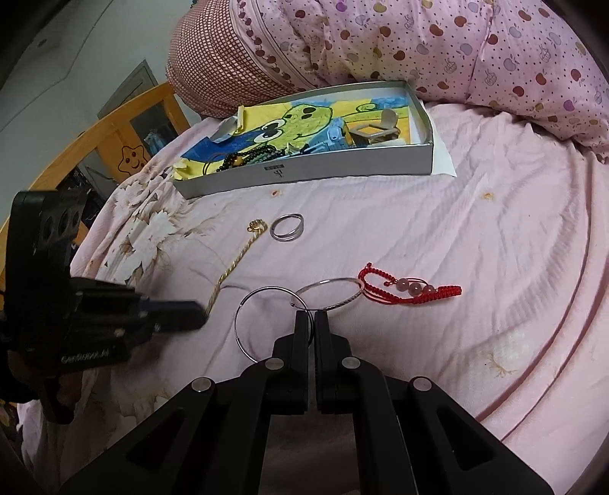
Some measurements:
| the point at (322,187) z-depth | 225 mm. |
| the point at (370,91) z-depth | 328 mm. |
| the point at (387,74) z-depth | 286 mm. |
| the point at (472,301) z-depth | 112 mm. |
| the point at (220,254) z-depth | 205 mm. |
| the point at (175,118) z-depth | 534 mm. |
